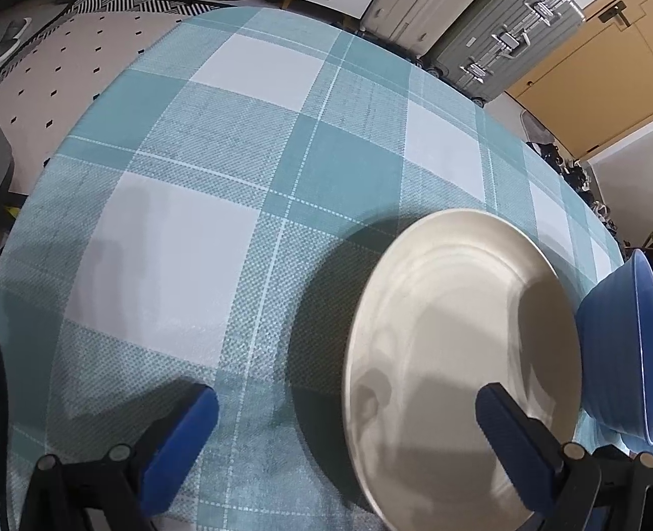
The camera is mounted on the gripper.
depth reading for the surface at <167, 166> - 13.3 centimeters
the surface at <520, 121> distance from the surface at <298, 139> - 177.7 centimeters
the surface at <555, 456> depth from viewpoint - 5.4 centimeters
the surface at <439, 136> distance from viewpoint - 21.5 centimeters
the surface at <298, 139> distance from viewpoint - 16.5 centimeters
